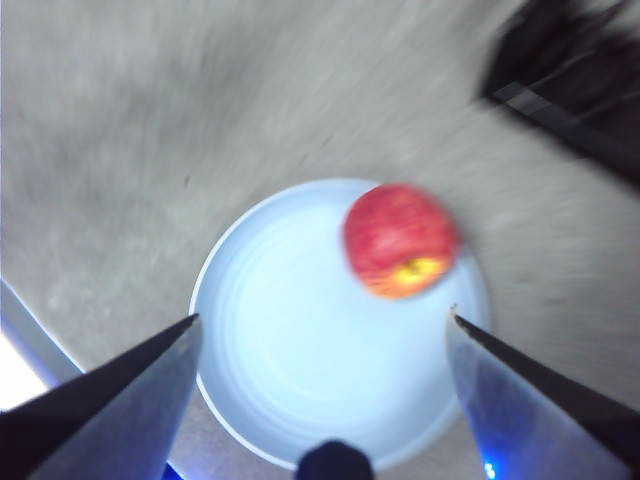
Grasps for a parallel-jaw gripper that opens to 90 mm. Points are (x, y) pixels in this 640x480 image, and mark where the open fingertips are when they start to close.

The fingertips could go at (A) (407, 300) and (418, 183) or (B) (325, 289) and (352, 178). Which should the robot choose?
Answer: A

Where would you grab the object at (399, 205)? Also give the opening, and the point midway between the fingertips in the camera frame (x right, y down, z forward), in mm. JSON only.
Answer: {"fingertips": [[354, 184], [434, 290]], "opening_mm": 86, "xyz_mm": [41, -2, 285]}

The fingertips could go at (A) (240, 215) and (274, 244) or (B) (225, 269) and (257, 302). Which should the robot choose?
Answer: A

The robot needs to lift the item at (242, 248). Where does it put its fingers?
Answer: [[205, 236], [276, 256]]

